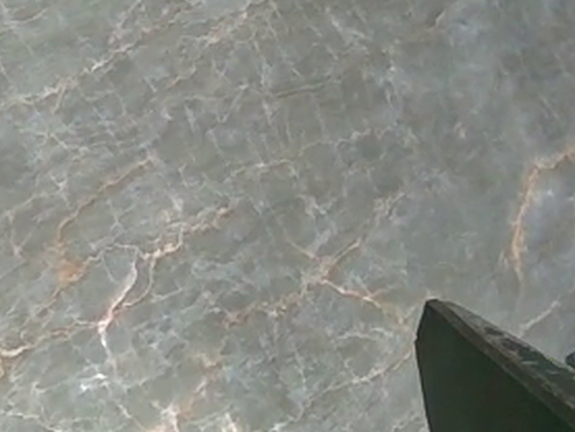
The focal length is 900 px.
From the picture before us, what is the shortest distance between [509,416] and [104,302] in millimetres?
282

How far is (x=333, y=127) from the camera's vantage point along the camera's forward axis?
48.1 centimetres

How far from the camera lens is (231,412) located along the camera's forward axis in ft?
1.335

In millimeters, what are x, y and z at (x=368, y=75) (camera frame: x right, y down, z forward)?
(43, -77, 506)

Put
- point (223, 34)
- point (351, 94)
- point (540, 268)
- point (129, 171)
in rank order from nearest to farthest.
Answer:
point (129, 171) → point (223, 34) → point (351, 94) → point (540, 268)

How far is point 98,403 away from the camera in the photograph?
0.366 metres

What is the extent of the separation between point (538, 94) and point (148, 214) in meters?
0.312

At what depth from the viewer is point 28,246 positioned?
1.174ft

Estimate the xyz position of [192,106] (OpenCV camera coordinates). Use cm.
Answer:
(-4.6, -5.2, 42.4)

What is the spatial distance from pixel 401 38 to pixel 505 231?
0.131 m

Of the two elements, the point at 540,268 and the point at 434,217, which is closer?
the point at 434,217

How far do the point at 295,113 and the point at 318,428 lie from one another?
15.8cm

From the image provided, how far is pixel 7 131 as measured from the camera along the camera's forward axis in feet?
1.185

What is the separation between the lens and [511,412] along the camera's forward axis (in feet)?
0.371

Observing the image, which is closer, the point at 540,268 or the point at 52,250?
the point at 52,250

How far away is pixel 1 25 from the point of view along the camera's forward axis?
368 millimetres

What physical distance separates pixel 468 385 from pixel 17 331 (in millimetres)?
257

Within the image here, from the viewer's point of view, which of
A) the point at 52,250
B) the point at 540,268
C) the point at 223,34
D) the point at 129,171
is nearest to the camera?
the point at 52,250

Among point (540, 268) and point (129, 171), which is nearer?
point (129, 171)

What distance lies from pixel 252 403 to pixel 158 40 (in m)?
0.175

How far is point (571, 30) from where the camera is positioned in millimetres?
644

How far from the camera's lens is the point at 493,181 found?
55.8cm

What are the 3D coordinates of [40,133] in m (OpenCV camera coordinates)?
(-0.105, -0.035, 0.371)
